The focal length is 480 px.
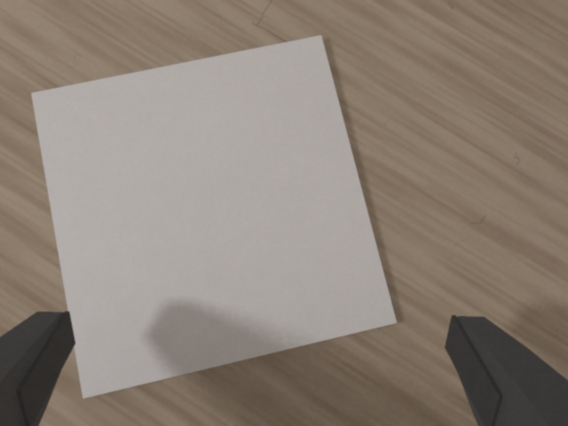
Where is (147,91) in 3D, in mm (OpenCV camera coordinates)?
(-41, -37, 145)

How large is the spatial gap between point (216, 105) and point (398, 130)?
5.7cm

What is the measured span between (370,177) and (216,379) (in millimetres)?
75

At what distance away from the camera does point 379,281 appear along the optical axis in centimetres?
14.2

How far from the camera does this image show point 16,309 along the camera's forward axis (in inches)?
5.35

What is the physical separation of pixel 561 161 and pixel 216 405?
12.8cm

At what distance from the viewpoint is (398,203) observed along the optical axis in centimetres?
14.9

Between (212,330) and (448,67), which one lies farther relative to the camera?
(448,67)

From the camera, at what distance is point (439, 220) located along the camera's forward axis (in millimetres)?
149

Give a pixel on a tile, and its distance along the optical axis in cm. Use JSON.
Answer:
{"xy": [207, 214], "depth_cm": 14.1}

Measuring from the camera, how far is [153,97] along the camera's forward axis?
5.72 inches

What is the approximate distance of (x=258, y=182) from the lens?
14.4cm

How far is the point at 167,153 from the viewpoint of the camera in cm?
14.3

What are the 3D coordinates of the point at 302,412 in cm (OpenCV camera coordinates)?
(0.5, 5.7, 13.8)

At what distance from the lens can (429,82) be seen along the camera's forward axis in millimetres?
156

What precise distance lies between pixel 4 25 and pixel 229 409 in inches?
5.35
